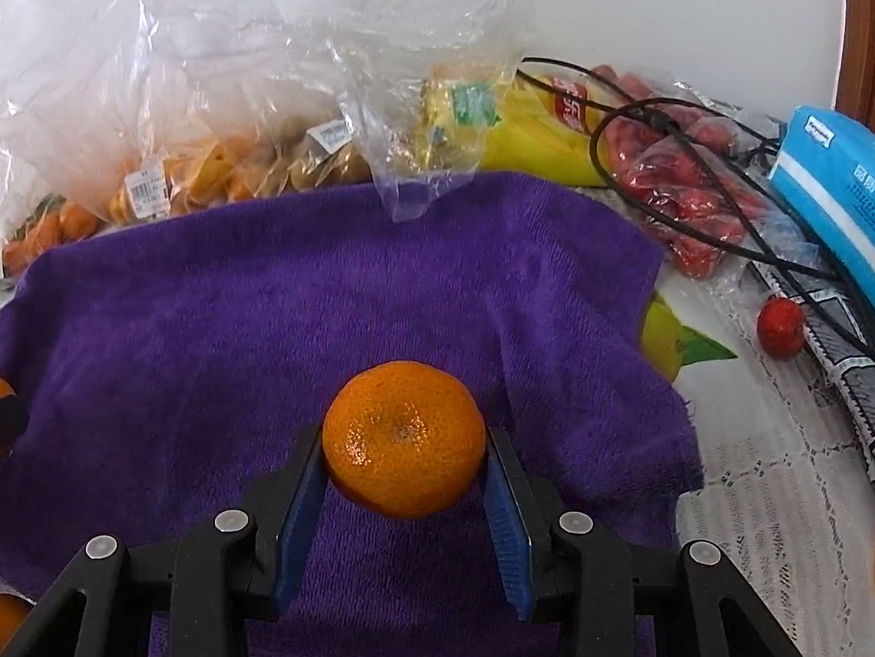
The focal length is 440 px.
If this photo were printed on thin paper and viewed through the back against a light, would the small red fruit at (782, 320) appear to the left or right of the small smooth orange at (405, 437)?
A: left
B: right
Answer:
A
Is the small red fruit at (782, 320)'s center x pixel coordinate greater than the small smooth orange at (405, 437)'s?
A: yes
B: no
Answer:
A
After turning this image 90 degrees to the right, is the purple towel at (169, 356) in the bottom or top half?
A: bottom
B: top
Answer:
B
